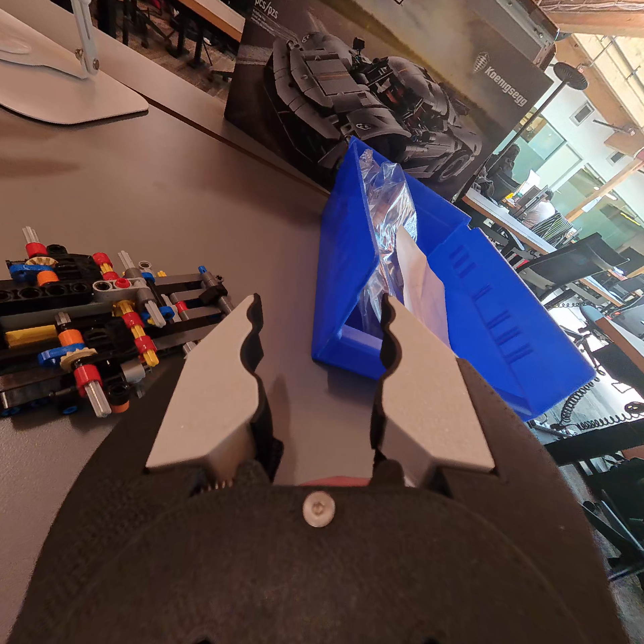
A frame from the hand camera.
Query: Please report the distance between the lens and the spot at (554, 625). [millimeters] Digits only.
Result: 38
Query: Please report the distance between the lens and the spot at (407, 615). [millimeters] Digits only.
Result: 38
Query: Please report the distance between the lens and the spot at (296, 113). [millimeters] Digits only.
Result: 414
